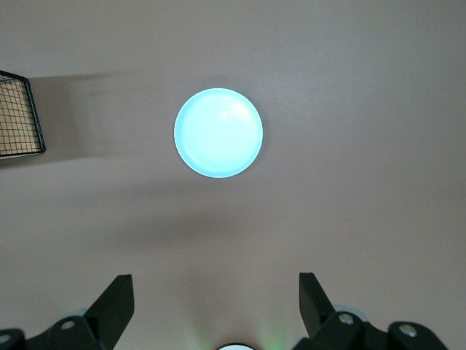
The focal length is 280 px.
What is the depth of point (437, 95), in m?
0.580
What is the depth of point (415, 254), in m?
0.637
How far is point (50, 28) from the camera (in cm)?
57.2
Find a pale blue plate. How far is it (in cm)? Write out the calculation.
Position in the image: (217, 124)
Edge pixels: (218, 88), (218, 177)
Span in the image = 177 - 88 = 89 px
Physical span ≈ 18.5 cm
Depth = focal length * physical span / span in the image = 280 * 18.5 / 89 = 58.2 cm
